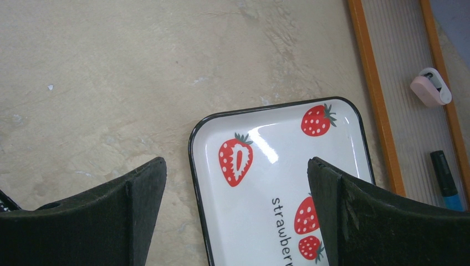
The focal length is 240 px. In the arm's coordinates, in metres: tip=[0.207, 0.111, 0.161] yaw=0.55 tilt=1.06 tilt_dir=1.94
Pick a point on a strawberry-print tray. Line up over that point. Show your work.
Strawberry-print tray: pixel (253, 145)
Spot straight below the gripper: (201, 166)
Error right in the image ~ 0.069 m
Error up in the image ~ 0.027 m
Image right, in the arm's axes = (cos(yaw), sin(yaw)) = (cos(0.55), sin(0.55)) = (0.853, 0.523)
Image up, in the arm's axes = (-sin(yaw), cos(yaw)) = (-0.523, 0.853)
Move = error right * image right + error up * image up = 0.069 * (0.853, 0.523) + 0.027 * (-0.523, 0.853) = (0.045, 0.059) m
New position = tip + move = (0.207, 0.111) + (0.045, 0.059) = (0.252, 0.170) m
Distance to move = sqrt(0.045**2 + 0.059**2) = 0.074 m
Lined up before the move (within 0.02 m)? 0.074 >= 0.02, so no
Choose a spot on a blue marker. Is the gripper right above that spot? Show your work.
Blue marker: pixel (446, 182)
Spot straight below the gripper: (201, 166)
Error right in the image ~ 0.395 m
Error up in the image ~ -0.027 m
Image right, in the arm's axes = (cos(yaw), sin(yaw)) = (cos(0.55), sin(0.55)) = (0.853, 0.523)
Image up, in the arm's axes = (-sin(yaw), cos(yaw)) = (-0.523, 0.853)
Move = error right * image right + error up * image up = 0.395 * (0.853, 0.523) + (-0.027) * (-0.523, 0.853) = (0.351, 0.184) m
New position = tip + move = (0.207, 0.111) + (0.351, 0.184) = (0.558, 0.295) m
Distance to move = sqrt(0.351**2 + 0.184**2) = 0.396 m
Lined up (within 0.02 m)? 0.396 >= 0.02, so no
